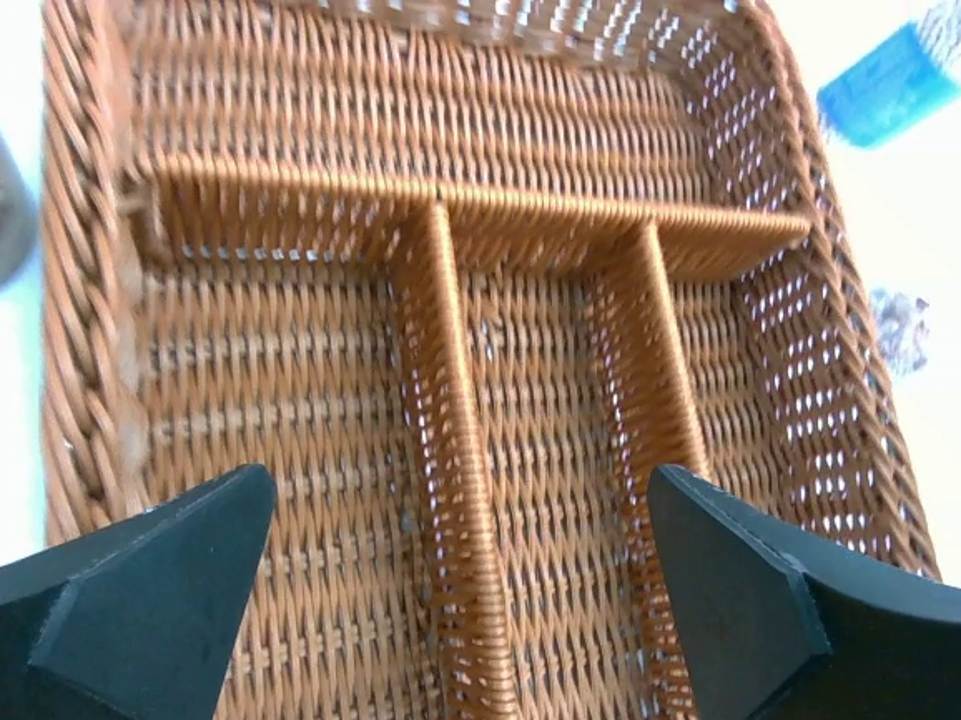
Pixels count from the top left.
the brown wicker tray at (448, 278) depth along approach from the gripper tips	8 cm
